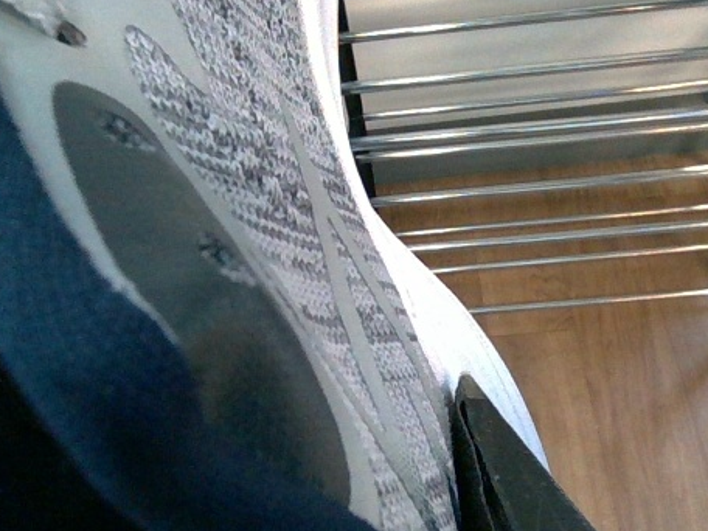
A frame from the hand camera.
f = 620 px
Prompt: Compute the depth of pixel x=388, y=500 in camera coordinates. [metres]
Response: 0.067 metres

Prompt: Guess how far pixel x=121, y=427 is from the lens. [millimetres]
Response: 49 millimetres

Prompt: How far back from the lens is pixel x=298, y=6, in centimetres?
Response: 10.2 centimetres

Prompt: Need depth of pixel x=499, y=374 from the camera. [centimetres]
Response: 12.4 centimetres

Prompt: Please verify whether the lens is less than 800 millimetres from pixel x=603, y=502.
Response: Yes

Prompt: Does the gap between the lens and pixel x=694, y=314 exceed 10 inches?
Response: Yes

